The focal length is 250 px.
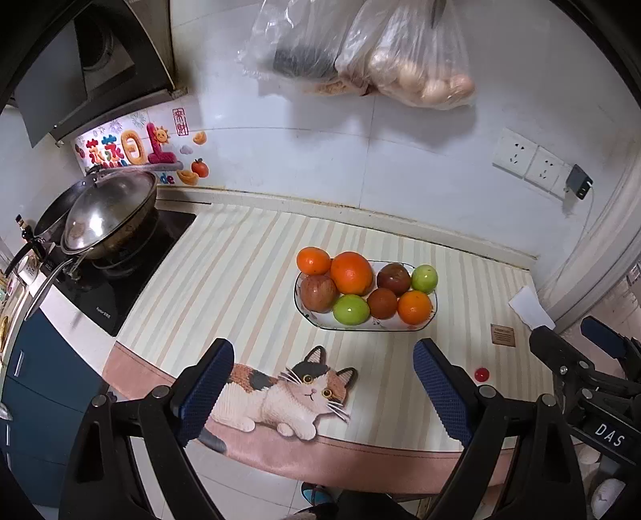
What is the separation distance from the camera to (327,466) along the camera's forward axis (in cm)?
28.4

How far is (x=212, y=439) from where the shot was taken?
0.296 meters

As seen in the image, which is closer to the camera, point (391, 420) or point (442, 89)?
point (442, 89)

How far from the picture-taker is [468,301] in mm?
476

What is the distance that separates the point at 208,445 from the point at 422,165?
25.63 inches

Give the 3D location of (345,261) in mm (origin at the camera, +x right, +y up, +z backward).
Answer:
(42, 16, -430)

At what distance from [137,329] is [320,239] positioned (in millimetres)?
464

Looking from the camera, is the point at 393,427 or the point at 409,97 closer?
the point at 409,97

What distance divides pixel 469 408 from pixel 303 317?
39.5cm

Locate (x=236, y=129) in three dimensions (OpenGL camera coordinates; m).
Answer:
(-0.196, 0.325, -0.470)

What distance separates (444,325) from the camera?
1.445 feet

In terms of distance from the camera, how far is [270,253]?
540mm

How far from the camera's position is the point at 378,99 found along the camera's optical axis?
36.3cm

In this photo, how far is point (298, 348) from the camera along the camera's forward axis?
1.342 feet

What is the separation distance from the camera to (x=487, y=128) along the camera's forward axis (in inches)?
13.13

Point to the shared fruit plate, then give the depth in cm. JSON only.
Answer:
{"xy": [434, 310], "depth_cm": 42.9}

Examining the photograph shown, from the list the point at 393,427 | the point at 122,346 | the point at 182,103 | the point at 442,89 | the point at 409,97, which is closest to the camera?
the point at 442,89

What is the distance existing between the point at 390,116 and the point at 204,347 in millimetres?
551
